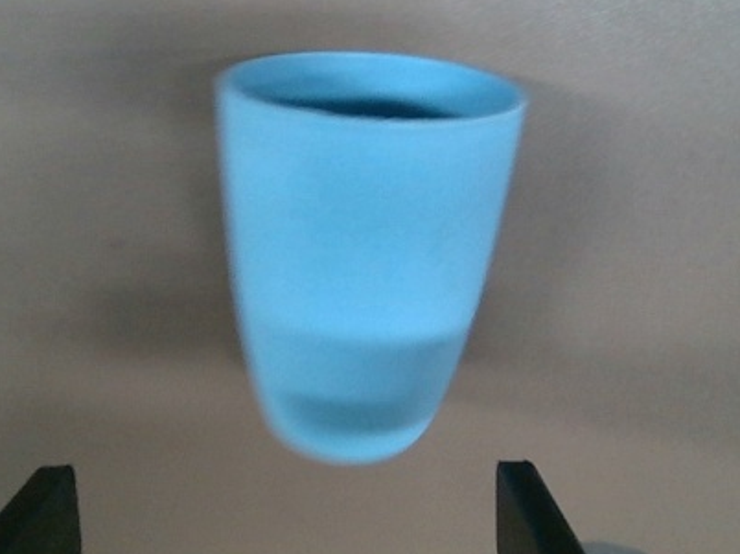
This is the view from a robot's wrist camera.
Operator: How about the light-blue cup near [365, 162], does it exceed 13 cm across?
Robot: No.
